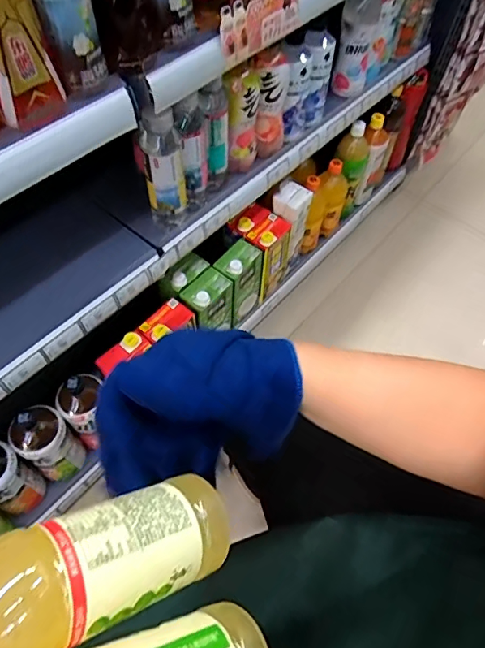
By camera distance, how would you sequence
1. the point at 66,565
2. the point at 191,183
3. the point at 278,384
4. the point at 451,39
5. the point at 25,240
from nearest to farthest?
the point at 66,565 < the point at 278,384 < the point at 191,183 < the point at 25,240 < the point at 451,39

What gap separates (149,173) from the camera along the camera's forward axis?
2.165ft

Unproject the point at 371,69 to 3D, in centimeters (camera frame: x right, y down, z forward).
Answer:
(27.3, -53.6, 97.8)

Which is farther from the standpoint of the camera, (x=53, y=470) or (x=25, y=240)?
(x=25, y=240)

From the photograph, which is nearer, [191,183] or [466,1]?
[191,183]

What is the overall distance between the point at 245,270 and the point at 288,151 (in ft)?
0.780

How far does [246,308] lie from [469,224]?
91.6cm

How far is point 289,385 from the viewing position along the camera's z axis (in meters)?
0.337

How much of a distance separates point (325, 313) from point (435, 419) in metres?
1.664

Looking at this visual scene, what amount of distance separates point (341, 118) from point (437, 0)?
14.81 inches

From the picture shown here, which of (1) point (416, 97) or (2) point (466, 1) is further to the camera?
(1) point (416, 97)

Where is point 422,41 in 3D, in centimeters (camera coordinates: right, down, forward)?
(42.6, -66.5, 109.3)

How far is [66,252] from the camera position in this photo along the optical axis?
3.414 ft

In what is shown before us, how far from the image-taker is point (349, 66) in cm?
93.3

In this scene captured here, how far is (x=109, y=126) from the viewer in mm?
517

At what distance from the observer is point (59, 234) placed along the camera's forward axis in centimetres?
102.4

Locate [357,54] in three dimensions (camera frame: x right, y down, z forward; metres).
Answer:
(0.225, -0.527, 0.908)

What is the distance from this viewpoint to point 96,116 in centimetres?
50.8

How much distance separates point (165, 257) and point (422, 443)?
513mm

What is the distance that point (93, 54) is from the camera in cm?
45.9

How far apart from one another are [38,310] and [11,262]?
0.118 metres

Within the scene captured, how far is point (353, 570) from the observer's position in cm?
42.1

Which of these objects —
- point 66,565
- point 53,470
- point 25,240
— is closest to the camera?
point 66,565
